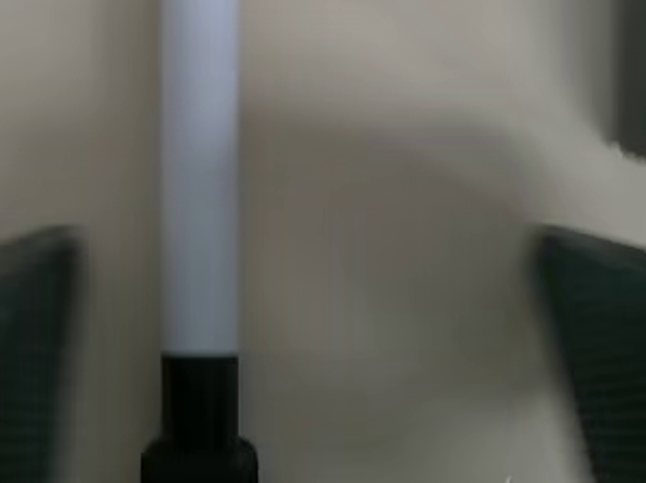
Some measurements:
The range from the camera to the white marker at (200, 70) is 97 mm.
The range from the camera to the spot at (625, 167) is 105 mm.
The range from the camera to the spot at (391, 14) is 104 mm.
The range from the camera to the spot at (33, 81) is 98 mm.
The range from the camera to the spot at (102, 183) is 98 mm.
The range from the camera to the spot at (363, 85) is 103 mm.
The spot at (150, 349) has a depth from the camera of 98 mm.
The range from the camera to the spot at (415, 401) is 100 mm.
